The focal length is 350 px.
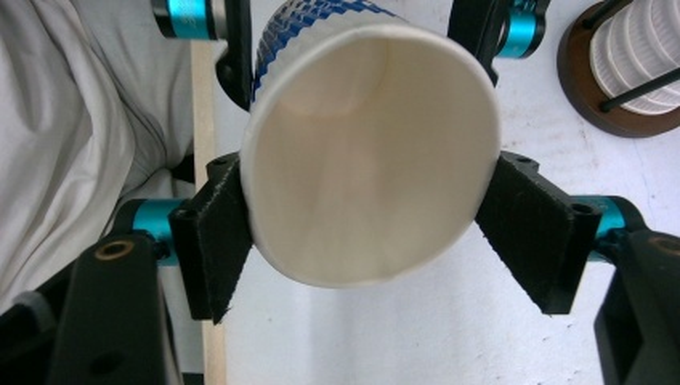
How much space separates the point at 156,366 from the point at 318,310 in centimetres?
18.1

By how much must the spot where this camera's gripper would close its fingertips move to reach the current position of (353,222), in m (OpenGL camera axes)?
(-0.004, -0.004, -0.012)

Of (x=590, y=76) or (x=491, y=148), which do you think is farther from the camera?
(x=590, y=76)

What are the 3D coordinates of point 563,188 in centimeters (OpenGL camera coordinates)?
(15.8, 0.2, -24.4)

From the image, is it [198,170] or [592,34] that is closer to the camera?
[198,170]

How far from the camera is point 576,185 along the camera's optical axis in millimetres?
245

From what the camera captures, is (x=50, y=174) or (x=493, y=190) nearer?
(x=493, y=190)

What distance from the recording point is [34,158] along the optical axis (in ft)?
0.83

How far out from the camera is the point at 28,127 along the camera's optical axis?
247 millimetres

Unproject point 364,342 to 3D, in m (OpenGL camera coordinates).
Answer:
(0.016, -0.094, -0.218)

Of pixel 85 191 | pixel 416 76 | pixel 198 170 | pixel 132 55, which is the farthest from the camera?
pixel 132 55

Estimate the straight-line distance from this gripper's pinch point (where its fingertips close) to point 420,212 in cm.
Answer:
2.0

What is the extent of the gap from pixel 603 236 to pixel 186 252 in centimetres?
8.9

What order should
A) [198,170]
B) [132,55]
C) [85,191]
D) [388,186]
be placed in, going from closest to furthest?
1. [388,186]
2. [198,170]
3. [85,191]
4. [132,55]

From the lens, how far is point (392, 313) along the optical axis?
222mm

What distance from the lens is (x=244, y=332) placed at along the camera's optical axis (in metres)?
0.21

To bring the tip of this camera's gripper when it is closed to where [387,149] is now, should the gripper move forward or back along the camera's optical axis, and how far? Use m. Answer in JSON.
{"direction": "forward", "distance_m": 0.024}

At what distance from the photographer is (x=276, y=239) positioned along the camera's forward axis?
0.10 m

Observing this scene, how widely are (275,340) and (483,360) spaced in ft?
0.44

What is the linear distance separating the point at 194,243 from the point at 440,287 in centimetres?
18.9

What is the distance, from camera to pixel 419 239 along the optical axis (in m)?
0.12

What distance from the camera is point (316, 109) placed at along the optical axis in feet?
0.52

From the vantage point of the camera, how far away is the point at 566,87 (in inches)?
9.94

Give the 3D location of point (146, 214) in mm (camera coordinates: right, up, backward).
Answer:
(-45, -5, -81)

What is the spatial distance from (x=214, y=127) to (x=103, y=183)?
0.456 feet

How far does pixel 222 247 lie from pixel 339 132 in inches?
3.46

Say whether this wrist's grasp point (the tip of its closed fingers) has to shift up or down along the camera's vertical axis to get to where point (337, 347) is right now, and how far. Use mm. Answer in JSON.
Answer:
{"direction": "down", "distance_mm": 90}
